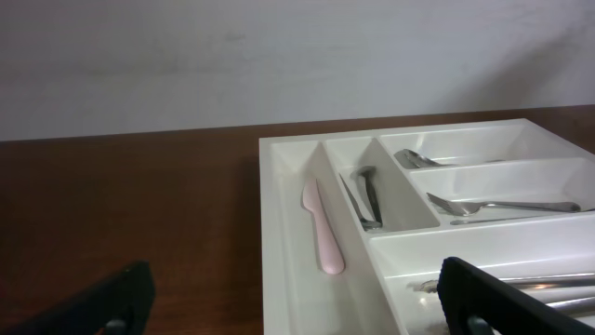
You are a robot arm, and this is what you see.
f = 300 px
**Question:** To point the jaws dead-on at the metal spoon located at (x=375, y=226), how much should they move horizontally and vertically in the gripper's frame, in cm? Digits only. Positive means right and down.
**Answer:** [8.9, 14.2]

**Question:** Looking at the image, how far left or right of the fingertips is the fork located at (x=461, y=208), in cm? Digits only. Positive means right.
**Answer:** 20.3

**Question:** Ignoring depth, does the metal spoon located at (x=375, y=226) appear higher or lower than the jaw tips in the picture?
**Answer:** higher

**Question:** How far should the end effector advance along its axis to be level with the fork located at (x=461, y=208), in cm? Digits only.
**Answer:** 24.2

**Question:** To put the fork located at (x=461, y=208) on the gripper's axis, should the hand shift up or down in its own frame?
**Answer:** down

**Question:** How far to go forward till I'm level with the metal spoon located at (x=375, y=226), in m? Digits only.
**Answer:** 0.214

